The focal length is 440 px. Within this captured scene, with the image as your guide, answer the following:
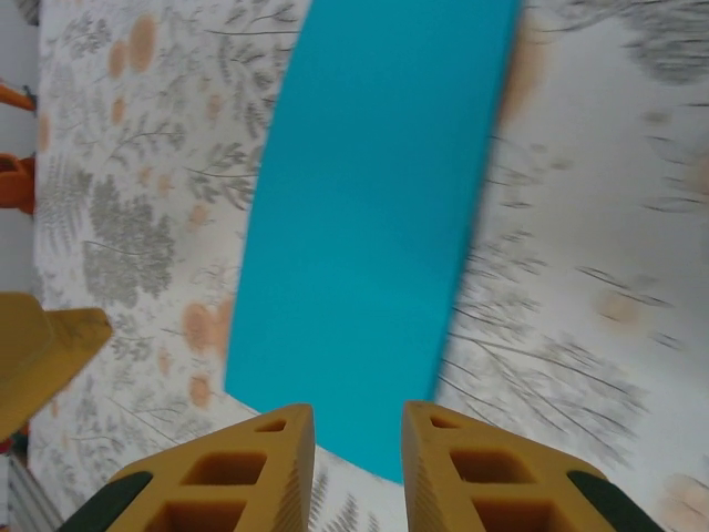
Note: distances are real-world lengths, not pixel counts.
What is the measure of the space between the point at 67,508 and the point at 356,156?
0.46 meters

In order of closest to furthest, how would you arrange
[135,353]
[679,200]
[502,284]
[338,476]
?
1. [679,200]
2. [502,284]
3. [338,476]
4. [135,353]

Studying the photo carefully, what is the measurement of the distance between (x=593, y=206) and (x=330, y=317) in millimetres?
108

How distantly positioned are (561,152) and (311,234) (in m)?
0.10

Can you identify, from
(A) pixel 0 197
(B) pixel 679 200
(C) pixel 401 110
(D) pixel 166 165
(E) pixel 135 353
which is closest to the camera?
(B) pixel 679 200

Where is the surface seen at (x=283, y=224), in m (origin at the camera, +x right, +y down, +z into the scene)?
(-0.034, -0.019, 0.204)

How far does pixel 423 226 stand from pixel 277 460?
0.361 feet

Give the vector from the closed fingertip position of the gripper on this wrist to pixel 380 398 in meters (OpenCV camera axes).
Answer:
(0.009, 0.019, 0.081)

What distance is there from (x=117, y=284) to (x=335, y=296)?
0.753ft

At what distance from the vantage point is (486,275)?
0.15 meters

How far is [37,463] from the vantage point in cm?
47.5

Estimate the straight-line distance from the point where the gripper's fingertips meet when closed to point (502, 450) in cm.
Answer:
3.3

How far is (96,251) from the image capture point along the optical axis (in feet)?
1.18

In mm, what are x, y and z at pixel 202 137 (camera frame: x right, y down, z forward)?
(-91, -75, 258)

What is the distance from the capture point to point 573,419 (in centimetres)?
13.2

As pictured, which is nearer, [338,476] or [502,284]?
[502,284]

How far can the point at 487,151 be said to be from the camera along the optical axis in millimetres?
148

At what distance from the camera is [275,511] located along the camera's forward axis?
5.6 cm

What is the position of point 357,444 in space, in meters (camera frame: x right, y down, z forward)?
(0.001, 0.075, 0.181)

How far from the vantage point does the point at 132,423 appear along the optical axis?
1.064 ft

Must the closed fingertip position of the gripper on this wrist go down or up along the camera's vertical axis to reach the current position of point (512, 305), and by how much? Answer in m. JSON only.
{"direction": "up", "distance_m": 0.021}

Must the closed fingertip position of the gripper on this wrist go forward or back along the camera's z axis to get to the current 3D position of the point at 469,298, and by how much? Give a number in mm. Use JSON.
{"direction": "forward", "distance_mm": 60}

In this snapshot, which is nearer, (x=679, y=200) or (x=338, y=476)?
(x=679, y=200)

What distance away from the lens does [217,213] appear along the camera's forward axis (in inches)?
9.79

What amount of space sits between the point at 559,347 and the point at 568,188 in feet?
0.16

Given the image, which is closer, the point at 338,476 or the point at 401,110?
the point at 401,110

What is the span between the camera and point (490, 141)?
147mm
